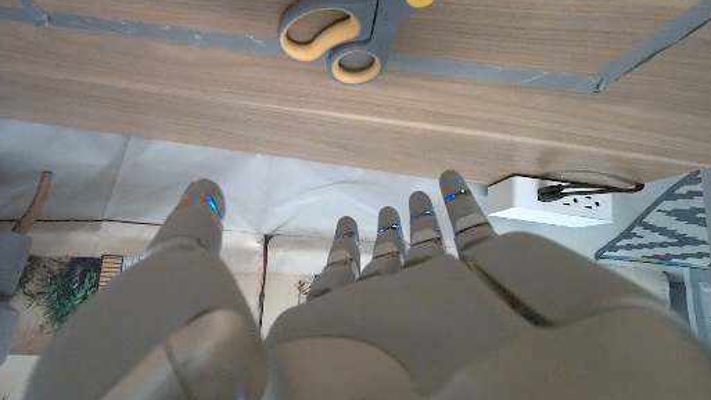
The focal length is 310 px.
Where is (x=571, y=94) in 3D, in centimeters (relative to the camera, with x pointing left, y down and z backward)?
(-18.2, -8.3, -29.1)

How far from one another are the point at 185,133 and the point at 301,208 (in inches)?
8.20

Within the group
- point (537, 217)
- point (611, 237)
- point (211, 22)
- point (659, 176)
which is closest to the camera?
point (211, 22)

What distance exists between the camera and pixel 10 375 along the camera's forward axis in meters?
0.36

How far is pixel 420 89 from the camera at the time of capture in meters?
0.29

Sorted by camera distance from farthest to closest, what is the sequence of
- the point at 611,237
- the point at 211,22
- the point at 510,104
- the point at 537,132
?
the point at 611,237, the point at 537,132, the point at 510,104, the point at 211,22

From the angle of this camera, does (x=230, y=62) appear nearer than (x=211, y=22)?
No

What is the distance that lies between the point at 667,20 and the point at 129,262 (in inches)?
23.19

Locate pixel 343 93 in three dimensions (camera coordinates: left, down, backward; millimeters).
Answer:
(14, -97, -306)

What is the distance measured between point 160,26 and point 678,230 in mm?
824

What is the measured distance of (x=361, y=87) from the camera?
297 mm

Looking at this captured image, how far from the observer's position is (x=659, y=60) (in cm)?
24.4

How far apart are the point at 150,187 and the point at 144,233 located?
68 millimetres

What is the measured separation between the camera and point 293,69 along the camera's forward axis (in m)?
0.27

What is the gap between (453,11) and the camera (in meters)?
0.21

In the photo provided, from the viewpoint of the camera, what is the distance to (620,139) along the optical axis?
1.190ft

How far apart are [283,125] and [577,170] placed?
0.40m

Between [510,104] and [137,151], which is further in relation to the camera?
[137,151]

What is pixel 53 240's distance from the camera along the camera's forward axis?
0.41m

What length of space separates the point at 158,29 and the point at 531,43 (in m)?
0.28

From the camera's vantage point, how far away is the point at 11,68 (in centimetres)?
29.1

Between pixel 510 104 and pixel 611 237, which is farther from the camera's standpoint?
pixel 611 237

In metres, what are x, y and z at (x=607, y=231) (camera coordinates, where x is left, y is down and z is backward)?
(-0.426, 0.050, -0.593)
